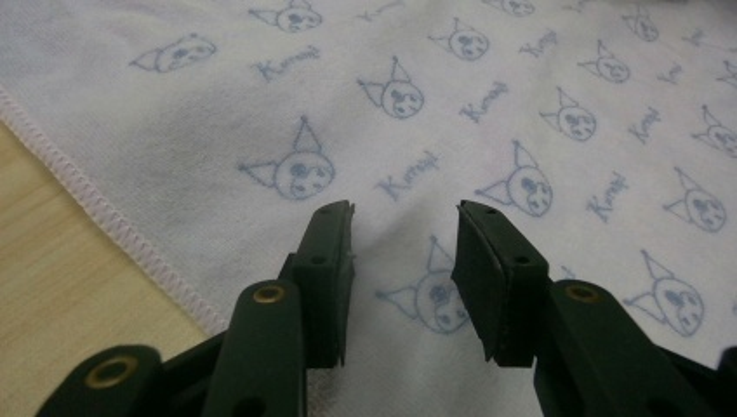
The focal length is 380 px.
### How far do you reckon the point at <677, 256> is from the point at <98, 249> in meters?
0.231

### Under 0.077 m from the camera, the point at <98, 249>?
no

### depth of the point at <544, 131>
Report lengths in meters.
0.187

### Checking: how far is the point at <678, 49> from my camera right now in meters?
0.255

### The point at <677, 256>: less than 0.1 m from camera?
no

